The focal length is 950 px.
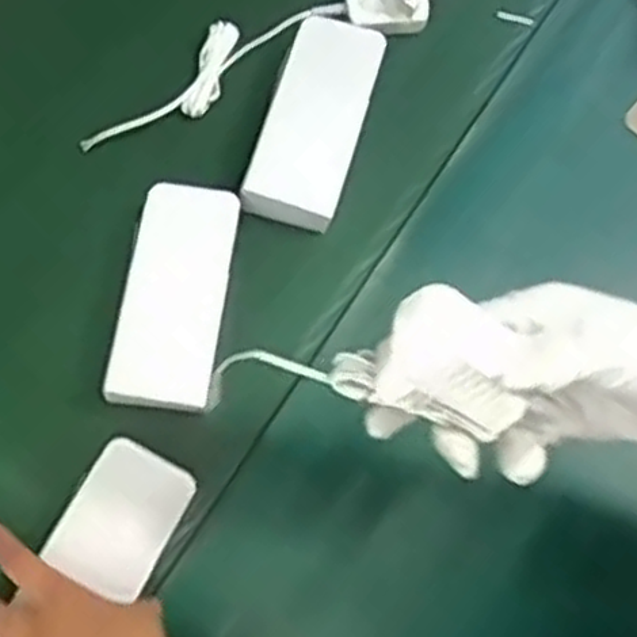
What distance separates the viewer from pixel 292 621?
0.660 meters

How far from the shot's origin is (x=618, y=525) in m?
0.637

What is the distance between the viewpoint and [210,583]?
0.652 meters

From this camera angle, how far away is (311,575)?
66.4cm

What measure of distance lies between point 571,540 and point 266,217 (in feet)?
0.974

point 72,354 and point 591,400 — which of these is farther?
point 72,354

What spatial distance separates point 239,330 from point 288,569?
0.169 meters

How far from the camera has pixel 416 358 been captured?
37.8 centimetres

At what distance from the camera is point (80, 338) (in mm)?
643

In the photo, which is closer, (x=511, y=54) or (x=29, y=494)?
(x=29, y=494)

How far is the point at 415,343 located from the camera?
14.96 inches

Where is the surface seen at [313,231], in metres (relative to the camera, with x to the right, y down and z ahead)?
(-0.004, -0.061, 0.654)

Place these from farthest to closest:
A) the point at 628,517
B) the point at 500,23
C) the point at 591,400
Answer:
the point at 500,23, the point at 628,517, the point at 591,400

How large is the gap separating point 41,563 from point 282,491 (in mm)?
171

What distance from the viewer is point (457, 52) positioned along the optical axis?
70.8 centimetres

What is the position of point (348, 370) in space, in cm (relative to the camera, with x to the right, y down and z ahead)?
(1.3, 2.1, 40.9)

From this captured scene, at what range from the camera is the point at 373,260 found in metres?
0.681

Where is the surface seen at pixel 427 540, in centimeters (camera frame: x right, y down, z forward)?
(7.4, 15.0, 66.6)

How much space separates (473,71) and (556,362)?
1.285ft

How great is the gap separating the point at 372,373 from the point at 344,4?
0.384 meters

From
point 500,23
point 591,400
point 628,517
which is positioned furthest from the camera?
point 500,23

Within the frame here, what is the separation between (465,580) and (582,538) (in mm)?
83
